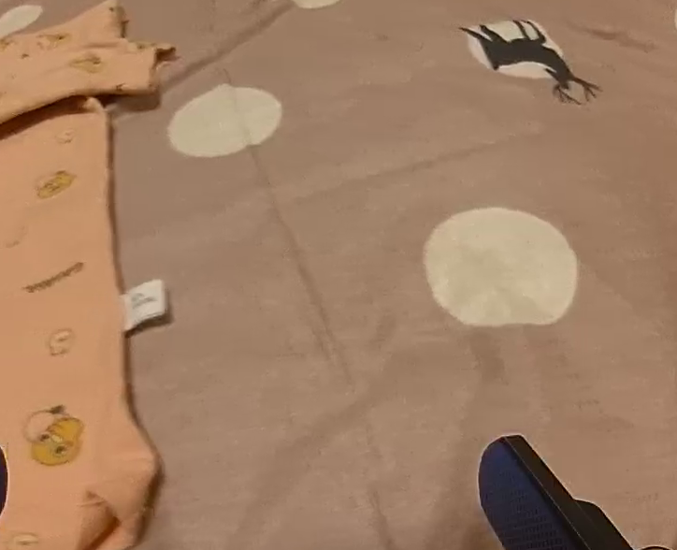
the camera and the surface at (x=489, y=253) less than 50 centimetres apart? (Y/N)
Y.
the camera and the surface at (x=146, y=501) less than 7.6 centimetres apart? (Y/N)
N.
the camera and the surface at (x=453, y=141) less than 20 centimetres apart? (Y/N)
N.
the camera and the surface at (x=362, y=428) less than 40 centimetres apart? (Y/N)
Y.
the camera and the surface at (x=280, y=427) less than 40 centimetres apart? (Y/N)
Y.
the camera and the surface at (x=24, y=545) less than 11 centimetres apart? (Y/N)
N.
From where this photo was taken, how far away is the surface at (x=34, y=96)? Roughly is fine. Tell me briefly.
Roughly 32 centimetres.
